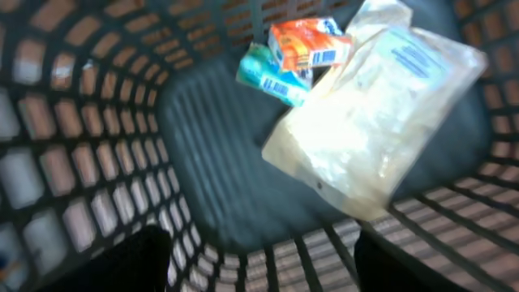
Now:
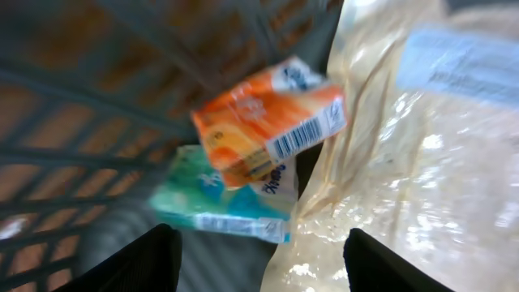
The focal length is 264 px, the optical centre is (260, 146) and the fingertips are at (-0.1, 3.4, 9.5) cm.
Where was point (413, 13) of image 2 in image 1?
[396, 18]
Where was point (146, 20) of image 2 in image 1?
out of view
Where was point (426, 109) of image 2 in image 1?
[384, 65]
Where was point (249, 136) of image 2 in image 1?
[304, 45]
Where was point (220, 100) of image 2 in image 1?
[290, 24]
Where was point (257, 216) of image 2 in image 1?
[293, 86]
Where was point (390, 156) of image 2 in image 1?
[361, 82]
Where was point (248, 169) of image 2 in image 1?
[297, 62]
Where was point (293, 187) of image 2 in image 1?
[309, 83]
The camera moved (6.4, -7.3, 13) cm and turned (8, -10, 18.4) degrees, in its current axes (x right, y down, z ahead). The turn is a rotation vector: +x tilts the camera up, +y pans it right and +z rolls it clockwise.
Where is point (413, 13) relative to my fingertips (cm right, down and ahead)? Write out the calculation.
Match in image 1: (396, 18)
Lens distortion: small
With the camera's turn undone = (396, 18) rotated by (-8, 10, -18.4) degrees = (402, 7)
Disparity in x = 402 - 413 = -11 px
Pixels from centre = 402 - 260 = 142 px
Depth = (focal length * move right - pixels from centre * move ahead) / disparity = (264 * 6.4 - 142 * 13) / (-11) = (1689.6 - 1846) / (-11) = -156.4 / (-11) = 14.2 cm
Right of the camera = (x - centre x) * depth / focal length = (413 - 260) * 14.2 / 264 = 8.2 cm
Down from the camera = (y - centre y) * depth / focal length = (13 - 146) * 14.2 / 264 = -7.2 cm
From the fingertips = (right, down, depth) - fingertips = (8.2, -7.2, 14.2) - (-0.1, 3.4, 9.5) = (8.3, -10.6, 4.7) cm
Between the fingers? no
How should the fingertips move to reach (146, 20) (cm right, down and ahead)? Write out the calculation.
Match in image 1: out of view, so can't triangulate
Estimated depth ~ 8.9 cm
Right of the camera = (x - centre x) * depth / focal length = (146 - 260) * 8.9 / 264 = -3.8 cm
Down from the camera = (y - centre y) * depth / focal length = (20 - 146) * 8.9 / 264 = -4.2 cm
From the fingertips = (right, down, depth) - fingertips = (-3.8, -4.2, 8.9) - (-0.1, 3.4, 9.5) = (-3.7, -7.6, -0.6) cm
Between the fingers? no
